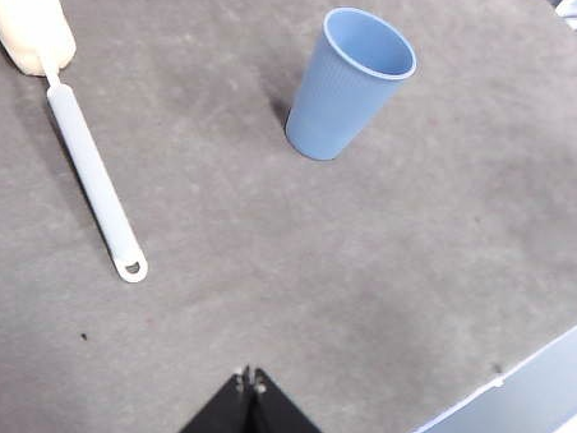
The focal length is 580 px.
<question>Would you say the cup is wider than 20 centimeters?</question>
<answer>no</answer>
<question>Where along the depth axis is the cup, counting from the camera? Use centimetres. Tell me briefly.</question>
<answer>The cup sits about 45.4 centimeters away.</answer>
